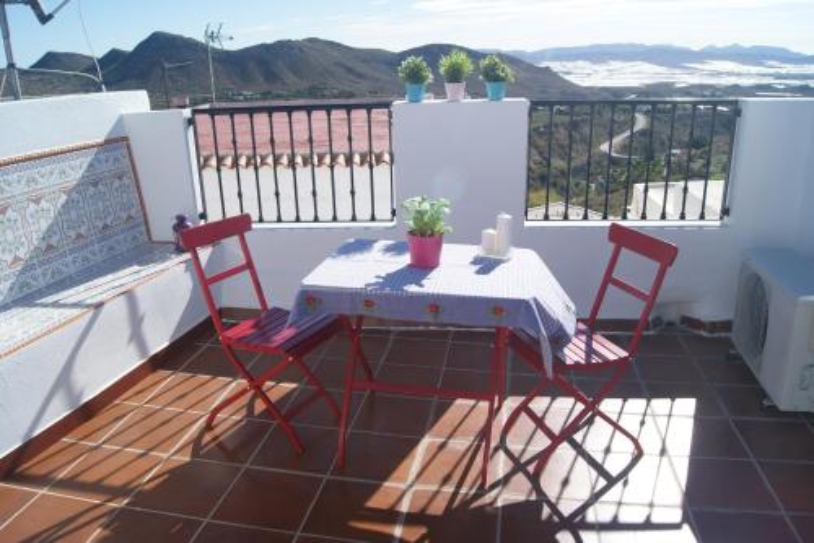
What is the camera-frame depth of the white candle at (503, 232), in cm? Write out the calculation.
Opposite edges: (505, 212), (501, 257)
Actual size across the line of sight ≈ 20.2 cm
Size in the image = √((505 − 501)² + (257 − 212)²) = 45 px
Focal length ≈ 620 px
Depth = focal length × actual size ÷ size in the image = 620 × 20.2 ÷ 45 = 278.3 cm
